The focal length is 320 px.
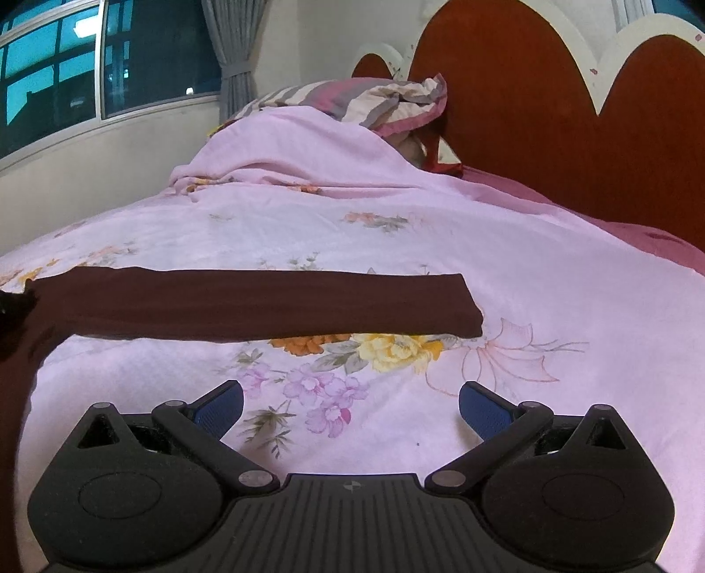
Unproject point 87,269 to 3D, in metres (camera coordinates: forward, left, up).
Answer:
(0.376, 0.400, 0.050)

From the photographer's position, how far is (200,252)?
1.324 ft

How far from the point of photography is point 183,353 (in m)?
0.225

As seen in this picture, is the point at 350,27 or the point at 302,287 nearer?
the point at 302,287

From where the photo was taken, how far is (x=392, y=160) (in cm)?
66.9

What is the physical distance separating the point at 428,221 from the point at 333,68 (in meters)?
1.356

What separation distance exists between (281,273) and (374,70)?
108.9cm

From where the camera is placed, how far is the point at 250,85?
1.500m

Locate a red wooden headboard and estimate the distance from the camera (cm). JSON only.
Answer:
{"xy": [550, 118], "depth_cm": 55.8}

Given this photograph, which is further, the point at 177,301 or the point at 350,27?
the point at 350,27

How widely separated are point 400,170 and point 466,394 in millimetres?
633

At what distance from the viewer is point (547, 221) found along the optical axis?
0.495 m

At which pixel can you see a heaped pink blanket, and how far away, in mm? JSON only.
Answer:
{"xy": [287, 159], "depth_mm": 637}

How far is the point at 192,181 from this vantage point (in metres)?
0.768

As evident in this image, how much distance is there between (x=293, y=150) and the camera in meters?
0.642

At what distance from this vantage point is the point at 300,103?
71.6cm

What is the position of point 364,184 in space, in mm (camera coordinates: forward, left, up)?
(641, -27, 240)

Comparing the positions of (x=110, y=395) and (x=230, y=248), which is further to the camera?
(x=230, y=248)

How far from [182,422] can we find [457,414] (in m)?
0.150

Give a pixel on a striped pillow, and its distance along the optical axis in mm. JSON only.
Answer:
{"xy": [365, 99], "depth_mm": 672}
